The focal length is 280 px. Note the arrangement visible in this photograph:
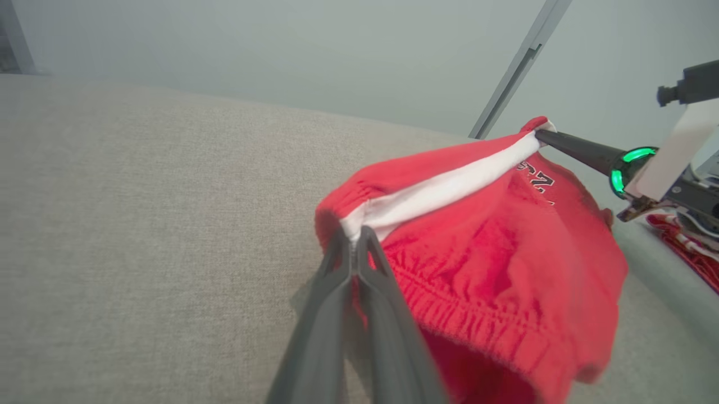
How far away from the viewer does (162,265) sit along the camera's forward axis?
0.128 meters

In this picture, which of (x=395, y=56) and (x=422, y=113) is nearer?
(x=395, y=56)

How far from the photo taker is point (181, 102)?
0.827 feet

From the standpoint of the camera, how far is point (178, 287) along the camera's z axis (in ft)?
0.405

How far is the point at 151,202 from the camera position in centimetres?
15.3

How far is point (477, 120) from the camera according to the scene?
76.5cm

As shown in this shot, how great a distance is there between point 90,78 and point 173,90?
72mm

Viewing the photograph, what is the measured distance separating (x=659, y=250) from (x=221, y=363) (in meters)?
0.438

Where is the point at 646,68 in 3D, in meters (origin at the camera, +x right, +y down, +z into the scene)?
(0.843, -0.428, 0.756)

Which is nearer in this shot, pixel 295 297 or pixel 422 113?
pixel 295 297

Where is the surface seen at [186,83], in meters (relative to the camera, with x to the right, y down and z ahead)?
(-0.345, -0.263, 0.541)

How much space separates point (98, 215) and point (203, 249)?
0.059 m

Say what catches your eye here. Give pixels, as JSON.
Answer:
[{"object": "garment", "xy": [494, 240]}]

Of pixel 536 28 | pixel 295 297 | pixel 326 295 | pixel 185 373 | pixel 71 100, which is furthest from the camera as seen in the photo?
pixel 536 28

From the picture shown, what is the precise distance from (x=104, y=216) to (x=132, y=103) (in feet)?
0.487

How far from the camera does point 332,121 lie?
311 millimetres

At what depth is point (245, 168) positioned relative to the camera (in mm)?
198

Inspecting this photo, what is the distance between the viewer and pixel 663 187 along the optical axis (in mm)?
195
